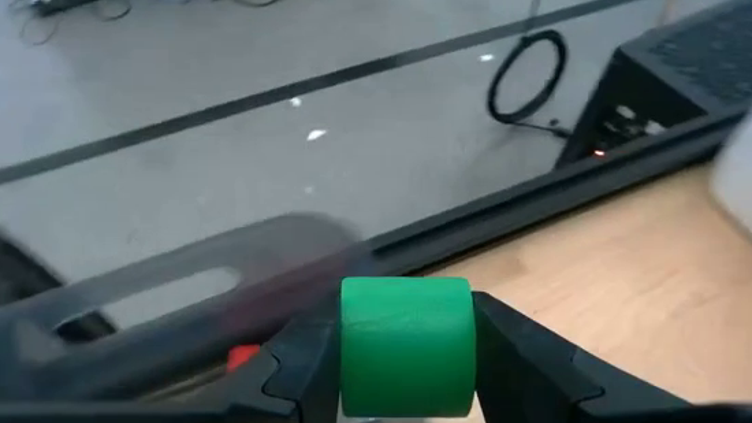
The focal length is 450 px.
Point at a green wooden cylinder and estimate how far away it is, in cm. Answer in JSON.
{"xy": [406, 347], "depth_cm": 9.5}
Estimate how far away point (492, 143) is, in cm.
138.3
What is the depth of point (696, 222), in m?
0.23
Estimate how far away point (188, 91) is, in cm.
153.2
